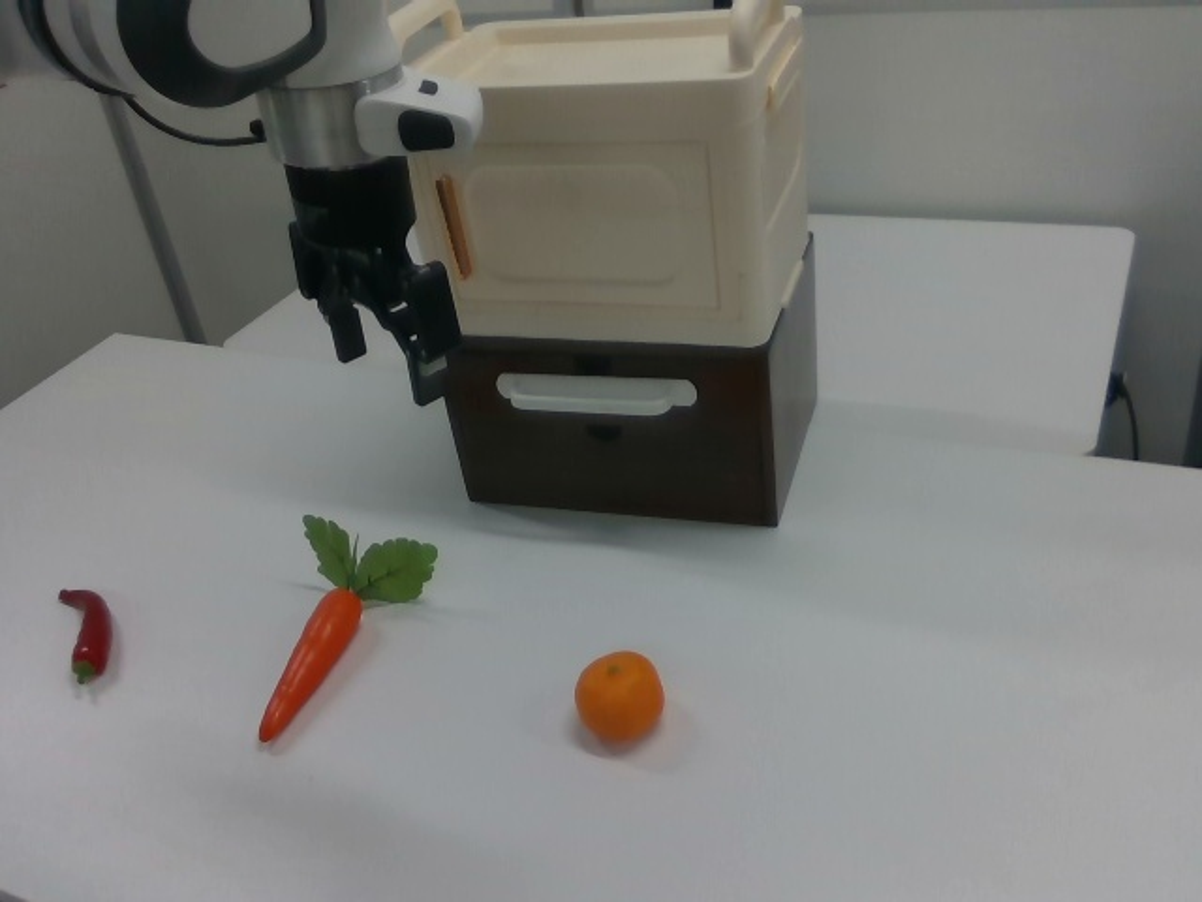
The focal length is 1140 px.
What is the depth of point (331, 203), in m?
0.69
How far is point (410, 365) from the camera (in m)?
0.75
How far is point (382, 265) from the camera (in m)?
0.72
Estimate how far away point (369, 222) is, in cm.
70.3
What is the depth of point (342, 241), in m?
0.71
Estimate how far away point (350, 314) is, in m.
0.81
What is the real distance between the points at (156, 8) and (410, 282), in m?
0.21
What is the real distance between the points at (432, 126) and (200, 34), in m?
0.15
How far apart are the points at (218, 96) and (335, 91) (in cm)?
7.6
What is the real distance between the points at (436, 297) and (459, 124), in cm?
10.9
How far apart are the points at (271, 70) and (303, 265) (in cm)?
21.1
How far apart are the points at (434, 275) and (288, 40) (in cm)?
16.8
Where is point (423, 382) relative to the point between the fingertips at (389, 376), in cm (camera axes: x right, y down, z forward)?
3.1, 0.7, -4.7
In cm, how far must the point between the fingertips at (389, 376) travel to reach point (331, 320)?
5.7
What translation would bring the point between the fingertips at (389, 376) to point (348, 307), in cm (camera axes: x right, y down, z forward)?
-3.1, -5.0, 0.8
